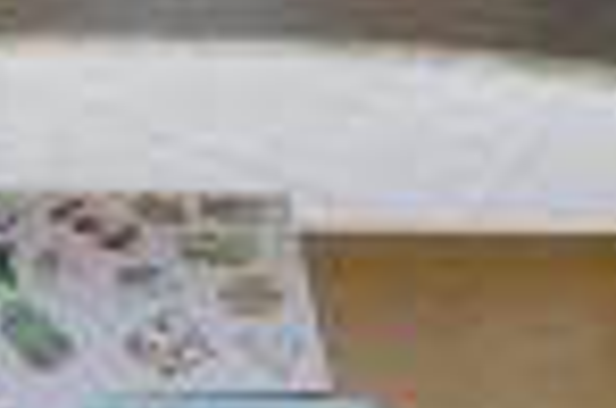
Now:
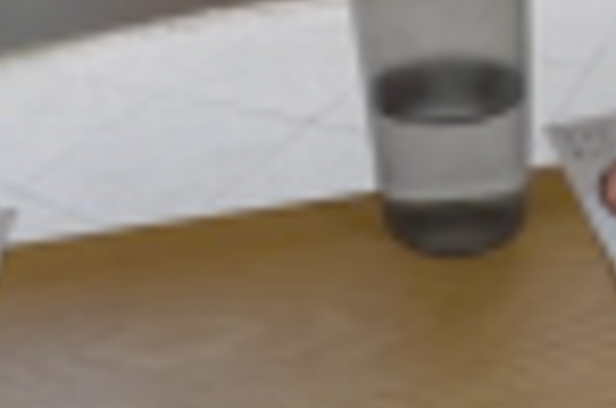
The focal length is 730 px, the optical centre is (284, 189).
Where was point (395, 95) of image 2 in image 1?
out of view
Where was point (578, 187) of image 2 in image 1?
out of view
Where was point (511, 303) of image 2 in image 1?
out of view
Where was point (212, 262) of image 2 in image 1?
[528, 272]
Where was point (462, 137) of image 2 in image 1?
out of view
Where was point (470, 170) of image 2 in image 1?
out of view
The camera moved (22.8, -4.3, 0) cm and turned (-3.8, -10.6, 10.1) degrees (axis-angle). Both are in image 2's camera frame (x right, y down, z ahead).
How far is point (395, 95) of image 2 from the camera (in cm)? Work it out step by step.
Match in image 1: out of view, so can't triangulate
Depth ≈ 27.7 cm
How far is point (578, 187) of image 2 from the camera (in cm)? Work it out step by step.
Match in image 1: out of view, so can't triangulate
Depth ≈ 32.6 cm
